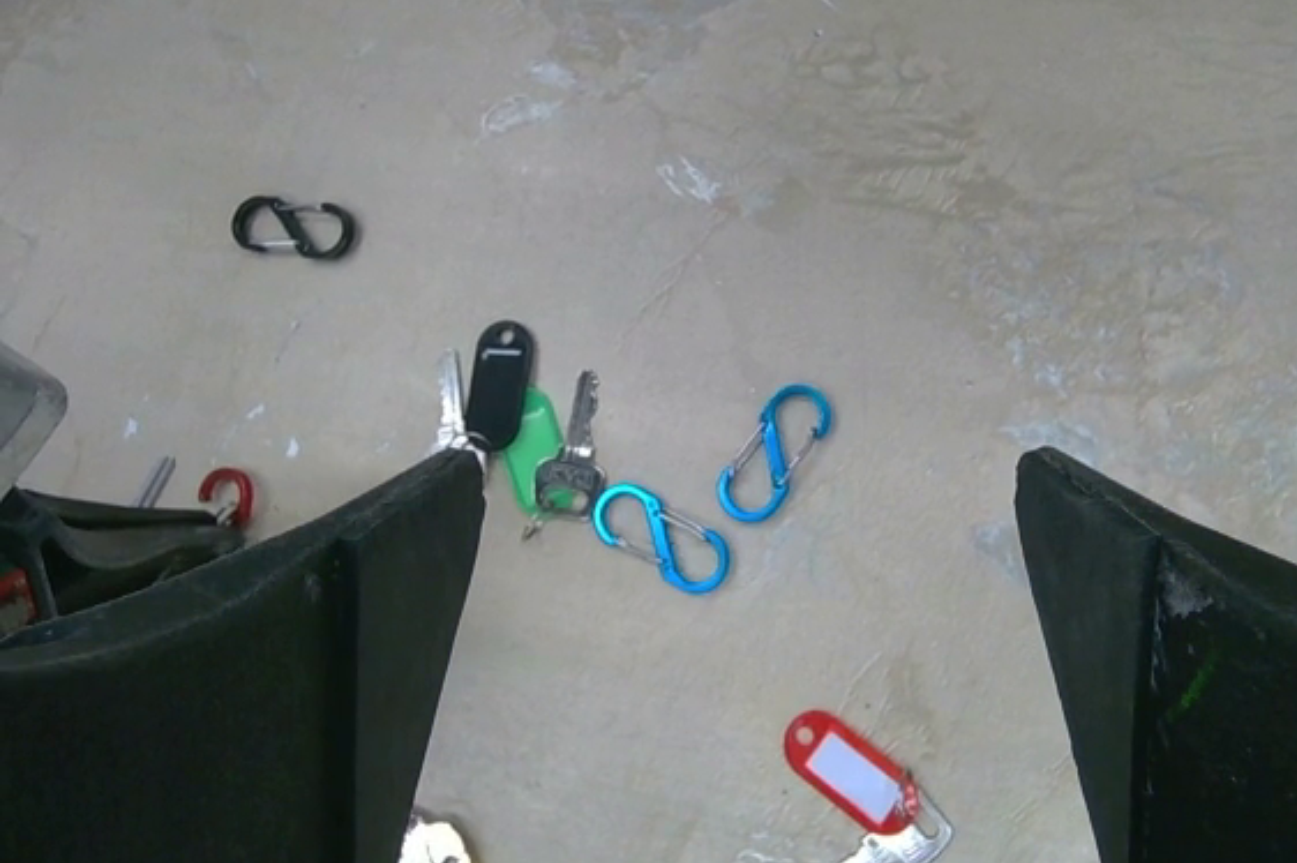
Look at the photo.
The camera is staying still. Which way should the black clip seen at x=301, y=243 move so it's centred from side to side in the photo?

right

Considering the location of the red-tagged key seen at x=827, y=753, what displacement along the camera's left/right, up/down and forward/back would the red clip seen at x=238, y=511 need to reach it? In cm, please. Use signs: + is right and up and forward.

21.9, -7.4, -4.0

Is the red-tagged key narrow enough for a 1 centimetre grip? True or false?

false

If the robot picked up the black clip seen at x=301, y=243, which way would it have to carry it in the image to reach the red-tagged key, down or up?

down

